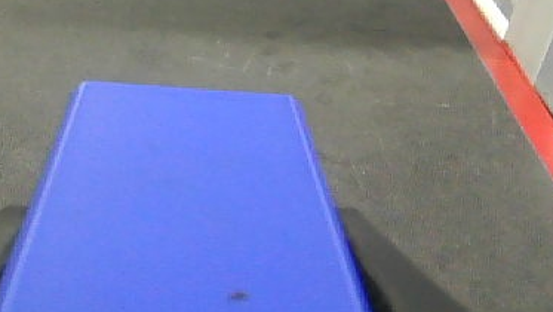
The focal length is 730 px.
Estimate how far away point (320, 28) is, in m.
0.66
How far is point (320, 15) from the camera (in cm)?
68.5
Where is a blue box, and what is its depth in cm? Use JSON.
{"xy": [177, 162], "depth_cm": 11.3}
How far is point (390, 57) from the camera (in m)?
0.63
